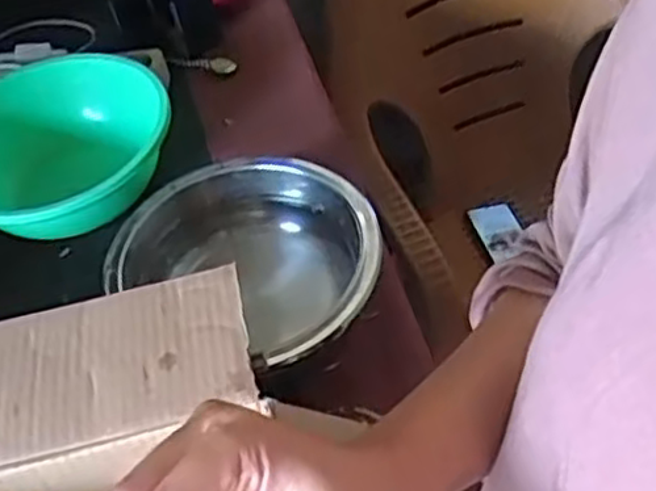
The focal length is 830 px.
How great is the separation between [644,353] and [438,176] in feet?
3.622

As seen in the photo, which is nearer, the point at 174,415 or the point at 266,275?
the point at 174,415

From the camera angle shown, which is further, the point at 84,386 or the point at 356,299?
the point at 356,299

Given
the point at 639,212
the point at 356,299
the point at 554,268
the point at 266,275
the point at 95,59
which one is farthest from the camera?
the point at 95,59

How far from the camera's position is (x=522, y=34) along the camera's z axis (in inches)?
53.18

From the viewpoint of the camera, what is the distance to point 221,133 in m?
0.914

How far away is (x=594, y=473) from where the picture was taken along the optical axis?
26.7cm

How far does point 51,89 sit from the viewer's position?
0.890 meters

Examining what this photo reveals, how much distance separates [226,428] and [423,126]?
3.682ft

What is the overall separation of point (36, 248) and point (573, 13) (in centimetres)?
95.7

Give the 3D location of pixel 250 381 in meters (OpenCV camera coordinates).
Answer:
(-0.050, 0.087, 0.532)

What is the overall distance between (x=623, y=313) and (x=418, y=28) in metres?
1.111

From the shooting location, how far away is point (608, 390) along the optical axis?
0.261m

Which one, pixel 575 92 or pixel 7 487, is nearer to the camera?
pixel 7 487

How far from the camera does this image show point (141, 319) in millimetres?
580

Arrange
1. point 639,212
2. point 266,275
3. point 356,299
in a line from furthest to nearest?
point 266,275, point 356,299, point 639,212

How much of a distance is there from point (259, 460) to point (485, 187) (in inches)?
44.52

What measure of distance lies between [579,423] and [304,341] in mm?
364

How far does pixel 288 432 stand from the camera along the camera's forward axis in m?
0.276

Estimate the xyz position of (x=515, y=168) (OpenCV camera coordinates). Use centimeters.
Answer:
(30.6, -12.5, 134.7)

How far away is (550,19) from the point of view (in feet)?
4.432

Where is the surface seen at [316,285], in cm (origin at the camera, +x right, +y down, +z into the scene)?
(-1.1, 3.7, 76.0)

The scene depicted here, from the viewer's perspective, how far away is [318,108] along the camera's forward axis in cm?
90.2
